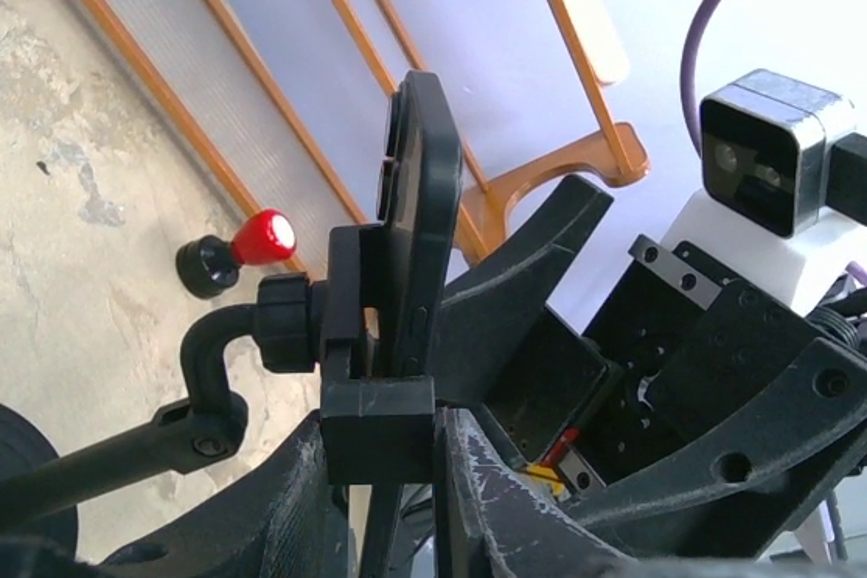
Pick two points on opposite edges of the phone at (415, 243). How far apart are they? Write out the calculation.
Real span ≈ 6.0 cm
Edges: (406, 374), (428, 74)
Span in the image = √((428 - 406)² + (374 - 74)²) = 301 px
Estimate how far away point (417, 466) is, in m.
0.136
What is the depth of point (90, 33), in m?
0.456
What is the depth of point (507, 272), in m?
0.245
